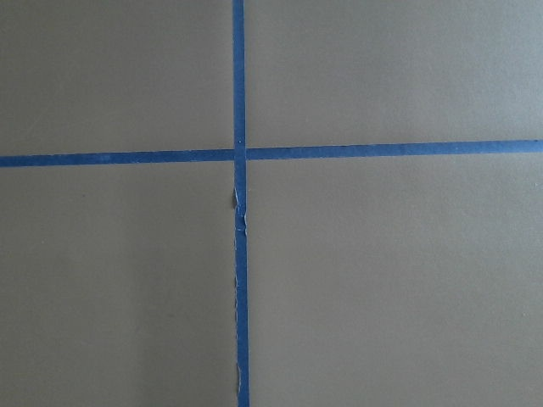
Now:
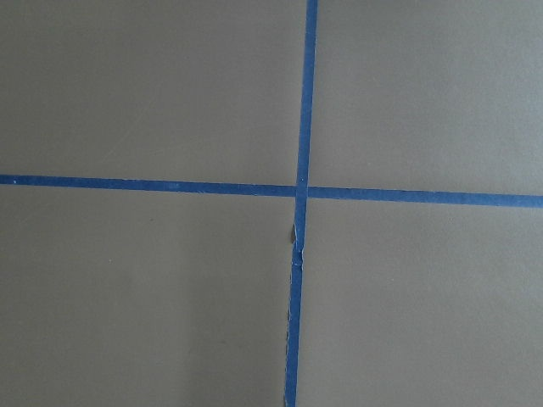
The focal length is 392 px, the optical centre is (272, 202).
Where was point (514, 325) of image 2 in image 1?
[457, 271]
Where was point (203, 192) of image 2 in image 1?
[136, 162]
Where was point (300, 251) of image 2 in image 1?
[243, 216]
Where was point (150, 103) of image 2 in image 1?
[71, 69]
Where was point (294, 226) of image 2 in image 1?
[235, 191]
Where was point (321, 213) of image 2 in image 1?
[261, 175]
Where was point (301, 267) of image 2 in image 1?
[245, 232]
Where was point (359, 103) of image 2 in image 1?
[293, 58]
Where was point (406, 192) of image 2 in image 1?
[346, 147]
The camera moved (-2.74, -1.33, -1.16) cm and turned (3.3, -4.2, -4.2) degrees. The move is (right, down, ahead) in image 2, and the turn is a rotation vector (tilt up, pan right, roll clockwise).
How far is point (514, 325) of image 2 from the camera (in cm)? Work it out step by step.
In image 1: (457, 271)
Lens distortion: small
Without the rotation = (457, 271) rotated by (-3.3, 4.2, 4.2) degrees = (489, 313)
Parallax in x = 489 - 514 = -25 px
Pixels from centre = 489 - 272 = 217 px
Depth = (focal length * move right - pixels from centre * move ahead) / parallax = (392 * (-2.74) - 217 * (-1.16)) / (-25) = (-1074.08 - (-251.72)) / (-25) = -822.36 / (-25) = 32.9 cm
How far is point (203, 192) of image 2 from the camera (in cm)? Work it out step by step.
In image 1: (136, 162)
Lens distortion: small
Without the rotation = (136, 162) rotated by (-3.3, 4.2, 4.2) degrees = (170, 177)
Parallax in x = 170 - 203 = -33 px
Pixels from centre = 170 - 272 = -102 px
Depth = (focal length * move right - pixels from centre * move ahead) / parallax = (392 * (-2.74) - (-102) * (-1.16)) / (-33) = (-1074.08 - 118.32) / (-33) = -1192.4 / (-33) = 36.1 cm
